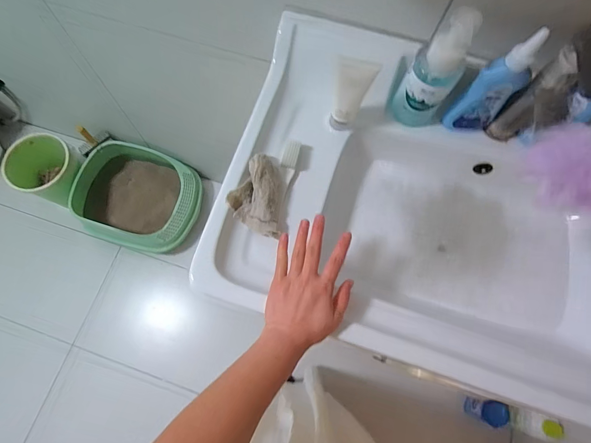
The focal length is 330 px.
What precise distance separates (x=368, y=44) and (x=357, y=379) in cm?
109.2

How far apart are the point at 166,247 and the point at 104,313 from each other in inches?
13.77

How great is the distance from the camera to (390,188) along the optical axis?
63.3cm

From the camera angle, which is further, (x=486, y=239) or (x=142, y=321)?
(x=142, y=321)

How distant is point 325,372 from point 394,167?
85.2cm

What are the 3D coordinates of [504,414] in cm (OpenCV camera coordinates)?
(69.4, 64.5, 114.9)

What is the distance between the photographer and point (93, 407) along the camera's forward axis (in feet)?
4.020

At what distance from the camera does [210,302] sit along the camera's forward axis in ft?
4.853

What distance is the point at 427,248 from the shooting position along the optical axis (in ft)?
1.987

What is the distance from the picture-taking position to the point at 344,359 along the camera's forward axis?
3.967 ft

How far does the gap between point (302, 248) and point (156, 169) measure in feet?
3.567

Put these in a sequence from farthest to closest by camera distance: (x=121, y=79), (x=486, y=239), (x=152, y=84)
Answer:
(x=152, y=84) > (x=121, y=79) > (x=486, y=239)

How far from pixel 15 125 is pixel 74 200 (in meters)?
0.497

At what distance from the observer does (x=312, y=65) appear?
0.559 metres

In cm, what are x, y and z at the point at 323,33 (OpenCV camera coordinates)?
(4.4, -30.5, 54.2)

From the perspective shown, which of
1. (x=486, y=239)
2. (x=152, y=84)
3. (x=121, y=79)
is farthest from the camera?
(x=152, y=84)

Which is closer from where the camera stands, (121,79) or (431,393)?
(121,79)

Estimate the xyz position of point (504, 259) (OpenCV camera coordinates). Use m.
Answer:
(0.357, 0.066, 0.591)

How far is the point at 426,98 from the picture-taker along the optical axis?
50.4cm

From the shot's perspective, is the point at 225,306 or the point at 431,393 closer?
the point at 431,393

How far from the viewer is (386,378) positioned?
122.8 centimetres

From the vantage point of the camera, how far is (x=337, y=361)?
1.204 metres

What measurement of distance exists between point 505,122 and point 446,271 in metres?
0.259
